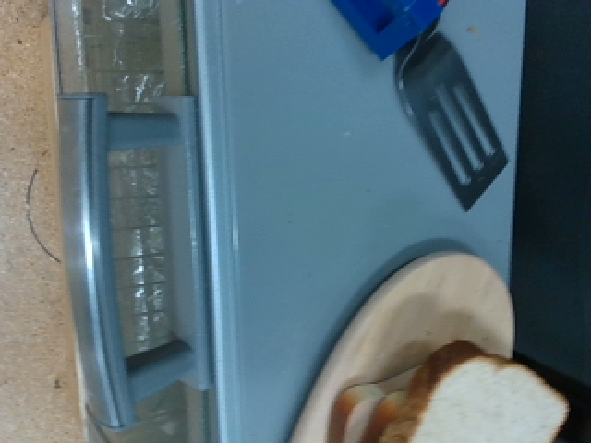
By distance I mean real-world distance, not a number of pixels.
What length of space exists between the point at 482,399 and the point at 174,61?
19.5 cm

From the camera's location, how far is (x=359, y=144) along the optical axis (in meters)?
0.268

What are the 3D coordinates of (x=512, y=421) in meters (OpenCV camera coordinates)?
(0.095, 0.093, 0.261)

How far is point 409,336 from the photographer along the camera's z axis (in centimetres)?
28.0

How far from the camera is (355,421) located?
0.830ft

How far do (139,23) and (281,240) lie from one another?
0.197 metres

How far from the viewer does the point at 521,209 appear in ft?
1.641

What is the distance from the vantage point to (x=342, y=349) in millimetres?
265

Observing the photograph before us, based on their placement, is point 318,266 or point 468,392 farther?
point 318,266

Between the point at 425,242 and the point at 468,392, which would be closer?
the point at 468,392

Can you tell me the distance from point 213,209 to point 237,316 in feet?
0.165

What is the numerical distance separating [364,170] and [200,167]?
8.1 cm

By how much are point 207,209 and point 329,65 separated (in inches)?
3.32

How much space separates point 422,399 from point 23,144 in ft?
1.119

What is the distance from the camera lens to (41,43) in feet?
1.352

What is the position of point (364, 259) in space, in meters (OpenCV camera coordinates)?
(0.030, 0.020, 0.281)

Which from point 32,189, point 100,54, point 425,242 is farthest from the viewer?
point 32,189

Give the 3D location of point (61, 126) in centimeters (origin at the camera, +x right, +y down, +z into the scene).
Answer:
(-8.8, -3.3, 20.5)

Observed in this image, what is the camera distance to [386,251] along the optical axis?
0.287 meters

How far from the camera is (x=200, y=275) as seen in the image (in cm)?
24.8

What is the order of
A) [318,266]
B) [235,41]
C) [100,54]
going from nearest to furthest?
[235,41], [318,266], [100,54]

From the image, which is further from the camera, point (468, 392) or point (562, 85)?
point (562, 85)

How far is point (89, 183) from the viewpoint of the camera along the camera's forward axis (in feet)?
0.666
